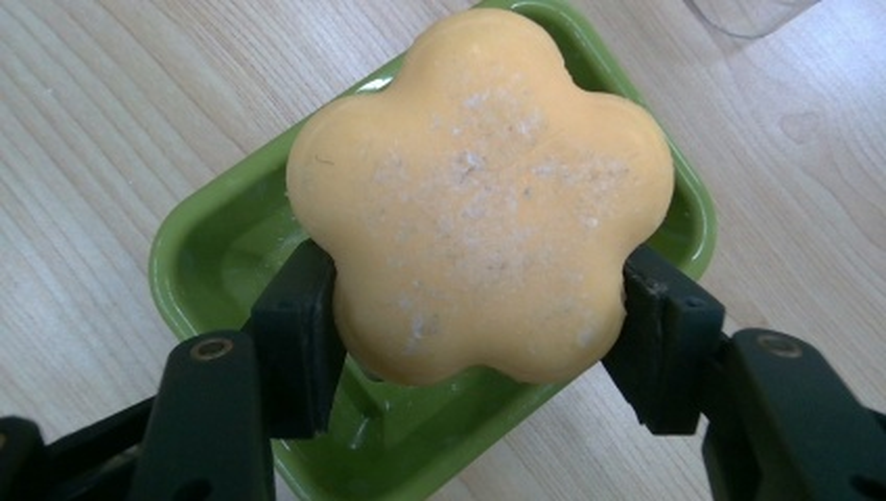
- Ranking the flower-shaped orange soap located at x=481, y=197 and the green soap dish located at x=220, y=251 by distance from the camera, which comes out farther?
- The green soap dish.
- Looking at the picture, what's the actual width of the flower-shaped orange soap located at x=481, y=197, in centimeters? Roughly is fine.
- 6 centimeters.
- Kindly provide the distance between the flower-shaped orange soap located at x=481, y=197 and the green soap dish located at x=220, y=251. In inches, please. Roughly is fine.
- 3 inches.
